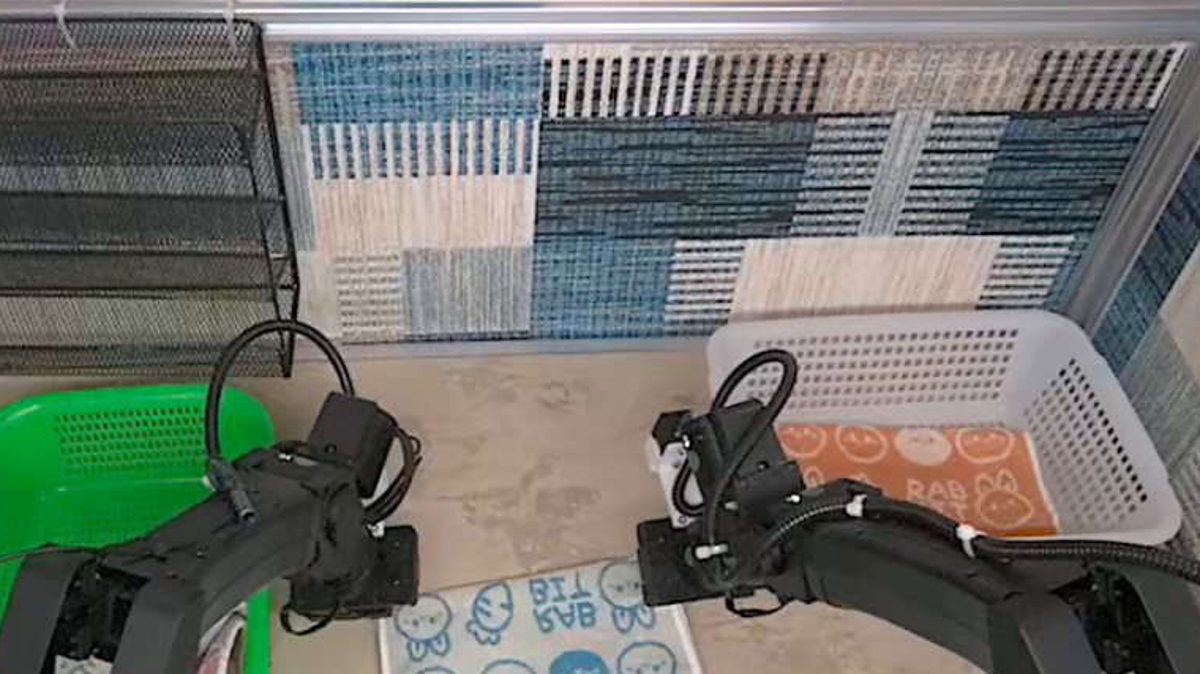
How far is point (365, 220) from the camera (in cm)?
115.1
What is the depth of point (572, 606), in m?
1.02
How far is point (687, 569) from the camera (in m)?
0.90
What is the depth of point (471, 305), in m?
1.23
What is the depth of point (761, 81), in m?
1.05
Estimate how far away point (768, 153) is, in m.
1.10
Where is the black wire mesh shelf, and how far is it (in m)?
(60, 194), 1.116 m
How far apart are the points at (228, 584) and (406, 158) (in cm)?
56.2
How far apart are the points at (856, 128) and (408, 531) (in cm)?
55.3
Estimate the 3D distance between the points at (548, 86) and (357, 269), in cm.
26.7
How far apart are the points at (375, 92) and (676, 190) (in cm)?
29.9
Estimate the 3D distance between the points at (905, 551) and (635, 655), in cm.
37.2
